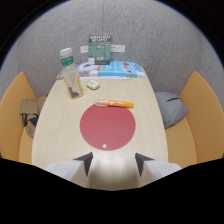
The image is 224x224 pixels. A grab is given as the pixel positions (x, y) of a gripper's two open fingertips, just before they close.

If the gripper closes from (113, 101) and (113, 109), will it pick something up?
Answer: Yes

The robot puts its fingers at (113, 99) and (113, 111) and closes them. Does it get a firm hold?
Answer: Yes

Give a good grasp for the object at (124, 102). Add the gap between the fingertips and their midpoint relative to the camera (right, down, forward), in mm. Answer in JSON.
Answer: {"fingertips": [[110, 111], [112, 99]], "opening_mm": 56, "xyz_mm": [-1, -25, 304]}

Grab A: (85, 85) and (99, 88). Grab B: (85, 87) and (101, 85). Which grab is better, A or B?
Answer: A

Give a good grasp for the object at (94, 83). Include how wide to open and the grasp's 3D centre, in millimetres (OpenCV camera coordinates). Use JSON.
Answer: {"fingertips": [[84, 84], [102, 87]], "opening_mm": 90, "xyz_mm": [-84, -116, 367]}

